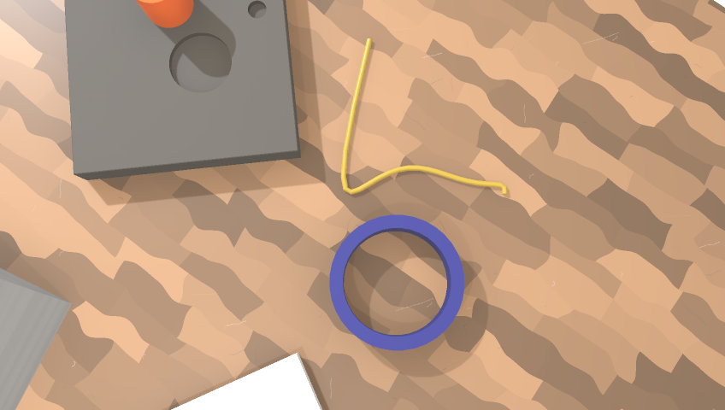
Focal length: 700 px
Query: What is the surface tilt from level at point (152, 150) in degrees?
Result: 0
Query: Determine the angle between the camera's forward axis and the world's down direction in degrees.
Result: 8
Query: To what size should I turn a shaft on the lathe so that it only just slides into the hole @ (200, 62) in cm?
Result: 4.6
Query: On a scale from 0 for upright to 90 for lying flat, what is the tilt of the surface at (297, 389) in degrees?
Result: 90
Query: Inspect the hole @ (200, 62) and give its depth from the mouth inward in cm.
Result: 0.6
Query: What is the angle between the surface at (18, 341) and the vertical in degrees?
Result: 47
